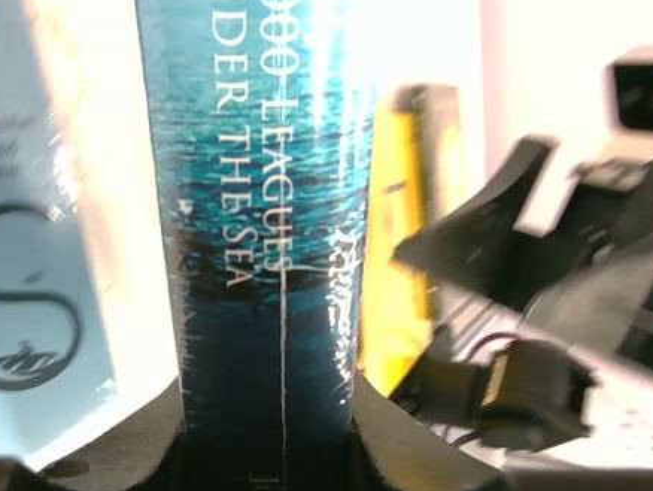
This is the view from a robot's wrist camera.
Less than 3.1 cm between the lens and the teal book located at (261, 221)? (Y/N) N.
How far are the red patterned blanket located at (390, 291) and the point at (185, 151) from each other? Can't see any red patterned blanket.
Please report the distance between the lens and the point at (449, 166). 58.4 cm.
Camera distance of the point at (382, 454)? 8.0 cm.
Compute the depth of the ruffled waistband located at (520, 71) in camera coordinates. Not in the image.
